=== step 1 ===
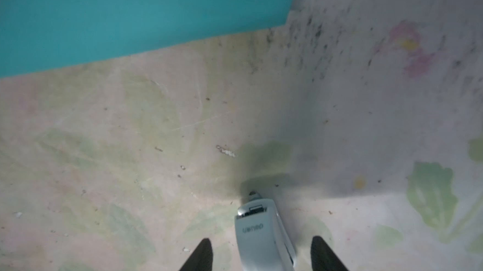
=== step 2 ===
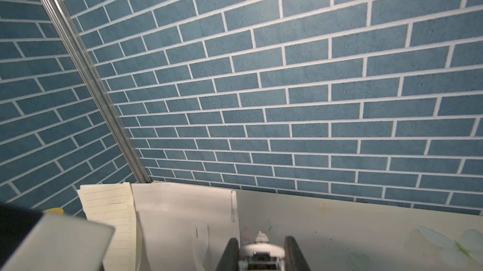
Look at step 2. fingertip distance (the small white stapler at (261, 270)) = 2 centimetres
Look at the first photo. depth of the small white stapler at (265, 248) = 9 centimetres
